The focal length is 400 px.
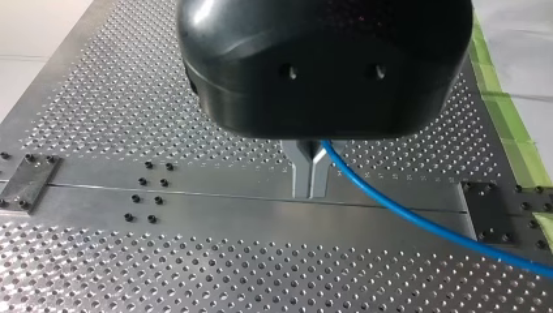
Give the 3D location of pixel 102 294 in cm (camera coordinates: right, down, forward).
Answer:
(-20.2, 14.2, 45.0)

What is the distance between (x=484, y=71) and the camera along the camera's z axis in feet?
2.442

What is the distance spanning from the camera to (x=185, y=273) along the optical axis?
468mm

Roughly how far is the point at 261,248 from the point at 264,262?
20 mm

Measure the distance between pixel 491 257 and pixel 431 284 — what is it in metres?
0.091

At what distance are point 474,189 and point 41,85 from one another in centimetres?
71.8

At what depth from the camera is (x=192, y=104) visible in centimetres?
66.4

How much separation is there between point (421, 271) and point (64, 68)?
26.91 inches

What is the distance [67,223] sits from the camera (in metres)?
0.509

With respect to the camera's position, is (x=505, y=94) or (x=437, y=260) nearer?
(x=437, y=260)

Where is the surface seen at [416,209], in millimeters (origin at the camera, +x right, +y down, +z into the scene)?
(183, 55, 537)

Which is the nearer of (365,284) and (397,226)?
(365,284)

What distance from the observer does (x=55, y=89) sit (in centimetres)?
68.1

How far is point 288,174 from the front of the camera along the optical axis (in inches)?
22.48

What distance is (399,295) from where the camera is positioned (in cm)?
45.6

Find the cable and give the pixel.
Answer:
[416, 218]

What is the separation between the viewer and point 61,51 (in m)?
0.752

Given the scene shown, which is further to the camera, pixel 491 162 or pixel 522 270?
pixel 491 162
